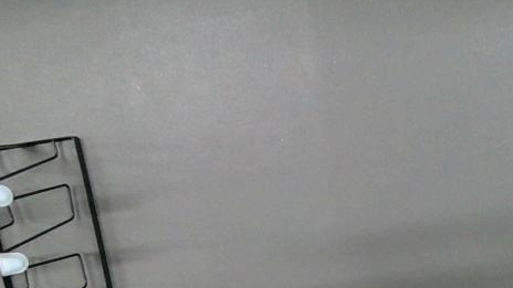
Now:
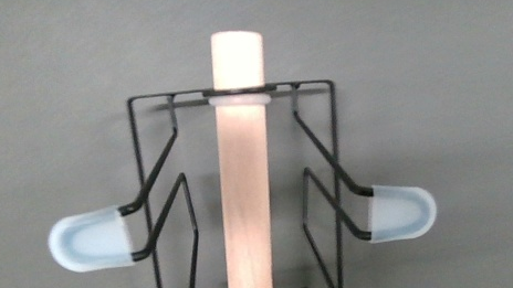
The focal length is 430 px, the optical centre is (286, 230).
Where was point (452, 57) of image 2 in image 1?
[235, 82]
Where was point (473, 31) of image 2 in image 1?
[247, 66]
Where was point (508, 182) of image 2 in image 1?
[280, 163]
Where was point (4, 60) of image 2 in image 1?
out of view
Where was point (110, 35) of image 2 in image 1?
[30, 66]
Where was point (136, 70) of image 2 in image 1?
[44, 86]
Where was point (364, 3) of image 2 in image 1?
[177, 49]
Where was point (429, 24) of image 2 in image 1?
[219, 62]
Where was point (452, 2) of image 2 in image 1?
[232, 49]
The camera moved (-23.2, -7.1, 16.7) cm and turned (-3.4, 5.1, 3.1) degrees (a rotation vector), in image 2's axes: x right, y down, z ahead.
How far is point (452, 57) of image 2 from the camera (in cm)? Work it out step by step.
Match in image 1: (235, 82)
Lens distortion: small
Without the rotation = (235, 82) rotated by (3.4, -5.1, -3.1) degrees = (185, 54)
Parallax in x = 185 - 452 = -267 px
Pixels from centre = 185 - 286 = -101 px
Depth = (focal length * move right - pixels from centre * move ahead) / parallax = (430 * (-23.2) - (-101) * 16.7) / (-267) = (-9976 - (-1686.7)) / (-267) = -8289.3 / (-267) = 31.0 cm
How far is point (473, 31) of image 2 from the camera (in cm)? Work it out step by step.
Match in image 1: (247, 66)
Lens distortion: small
Without the rotation = (247, 66) rotated by (3.4, -5.1, -3.1) degrees = (197, 37)
Parallax in x = 197 - 473 = -276 px
Pixels from centre = 197 - 286 = -89 px
Depth = (focal length * move right - pixels from centre * move ahead) / parallax = (430 * (-23.2) - (-89) * 16.7) / (-276) = (-9976 - (-1486.3)) / (-276) = -8489.7 / (-276) = 30.8 cm
